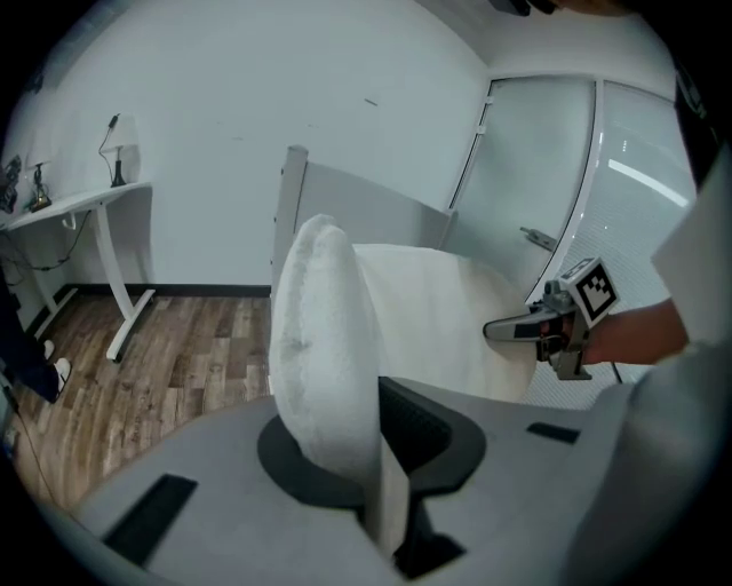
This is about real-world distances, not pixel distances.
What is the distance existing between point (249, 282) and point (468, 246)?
1744 mm

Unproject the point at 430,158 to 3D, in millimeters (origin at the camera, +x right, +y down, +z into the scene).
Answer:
(504, -1038, 1091)

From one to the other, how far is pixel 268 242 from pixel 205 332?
702 mm

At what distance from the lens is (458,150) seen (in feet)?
3.628

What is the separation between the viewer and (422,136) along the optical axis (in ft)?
3.186

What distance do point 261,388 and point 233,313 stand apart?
1.965 ft

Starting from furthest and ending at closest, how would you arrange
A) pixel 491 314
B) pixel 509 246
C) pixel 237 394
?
pixel 509 246 → pixel 237 394 → pixel 491 314

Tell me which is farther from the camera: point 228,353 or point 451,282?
point 228,353

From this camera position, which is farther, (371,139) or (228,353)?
(371,139)

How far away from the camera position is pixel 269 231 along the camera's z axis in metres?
1.010

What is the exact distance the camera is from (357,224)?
0.892 ft

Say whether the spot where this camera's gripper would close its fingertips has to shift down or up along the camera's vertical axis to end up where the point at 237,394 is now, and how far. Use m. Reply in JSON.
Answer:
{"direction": "down", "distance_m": 0.422}

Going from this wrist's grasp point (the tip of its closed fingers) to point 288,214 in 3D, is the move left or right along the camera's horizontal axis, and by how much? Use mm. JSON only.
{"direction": "left", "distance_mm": 111}

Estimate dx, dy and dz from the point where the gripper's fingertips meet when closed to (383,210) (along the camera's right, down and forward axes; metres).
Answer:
(0.024, -0.195, 0.169)

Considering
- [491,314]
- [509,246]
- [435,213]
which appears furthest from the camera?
[509,246]

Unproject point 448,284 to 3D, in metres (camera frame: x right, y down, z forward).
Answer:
(0.108, -0.011, 0.210)

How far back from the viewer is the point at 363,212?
265 mm

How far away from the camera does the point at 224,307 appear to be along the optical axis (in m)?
1.023

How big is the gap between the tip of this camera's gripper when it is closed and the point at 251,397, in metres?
0.872

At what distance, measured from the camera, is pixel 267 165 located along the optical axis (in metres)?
0.778

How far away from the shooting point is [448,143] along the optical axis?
1053mm

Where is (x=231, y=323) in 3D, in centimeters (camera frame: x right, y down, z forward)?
(-85.6, 19.6, 93.9)

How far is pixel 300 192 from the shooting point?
0.677 feet

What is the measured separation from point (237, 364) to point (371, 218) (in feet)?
3.176

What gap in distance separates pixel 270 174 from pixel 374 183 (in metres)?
0.951

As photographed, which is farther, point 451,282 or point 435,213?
point 435,213

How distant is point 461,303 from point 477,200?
1.458m
